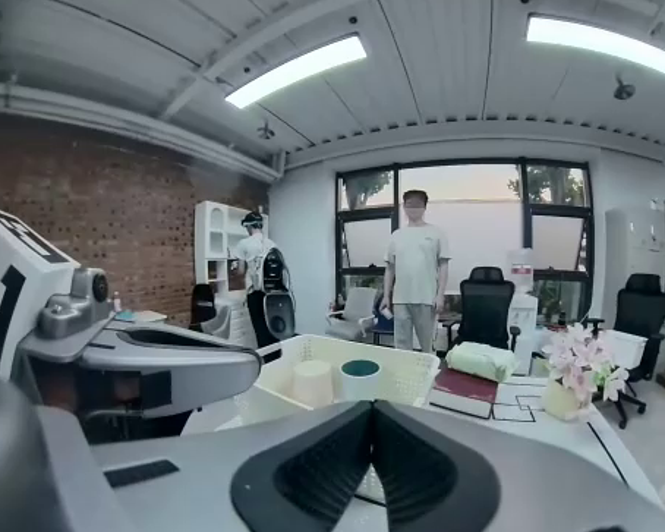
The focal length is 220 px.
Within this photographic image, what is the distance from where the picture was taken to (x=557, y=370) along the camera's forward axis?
10.40 inches

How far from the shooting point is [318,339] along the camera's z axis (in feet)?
1.824

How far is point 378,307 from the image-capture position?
264.6 centimetres

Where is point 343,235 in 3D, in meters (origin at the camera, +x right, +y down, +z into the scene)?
(0.158, -0.464, 3.352)

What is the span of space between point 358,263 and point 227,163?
2.259m

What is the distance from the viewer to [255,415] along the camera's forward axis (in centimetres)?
33.2

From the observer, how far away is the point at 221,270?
2.756 metres

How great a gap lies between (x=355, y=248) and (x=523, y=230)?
2295 millimetres

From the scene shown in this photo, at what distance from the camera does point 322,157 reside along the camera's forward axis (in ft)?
10.051

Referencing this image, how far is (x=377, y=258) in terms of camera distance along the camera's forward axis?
311.2 cm

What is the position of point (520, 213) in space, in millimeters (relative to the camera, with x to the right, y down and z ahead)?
(2247, -728, 2103)

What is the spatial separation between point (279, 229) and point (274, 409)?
3.461 metres

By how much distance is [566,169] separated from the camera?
1752mm

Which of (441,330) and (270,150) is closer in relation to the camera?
(441,330)

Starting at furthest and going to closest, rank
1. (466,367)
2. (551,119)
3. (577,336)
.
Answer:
(551,119) > (466,367) > (577,336)

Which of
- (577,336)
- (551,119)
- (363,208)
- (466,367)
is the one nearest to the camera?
(577,336)

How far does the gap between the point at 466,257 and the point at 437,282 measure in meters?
1.215

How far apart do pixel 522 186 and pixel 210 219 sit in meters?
3.714

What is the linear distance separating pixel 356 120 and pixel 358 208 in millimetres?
1195

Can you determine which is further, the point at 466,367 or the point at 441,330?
the point at 441,330

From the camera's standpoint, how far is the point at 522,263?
1.679m

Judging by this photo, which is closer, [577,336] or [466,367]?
[577,336]

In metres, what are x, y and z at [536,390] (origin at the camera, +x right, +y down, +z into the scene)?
(0.518, 0.316, 0.363)
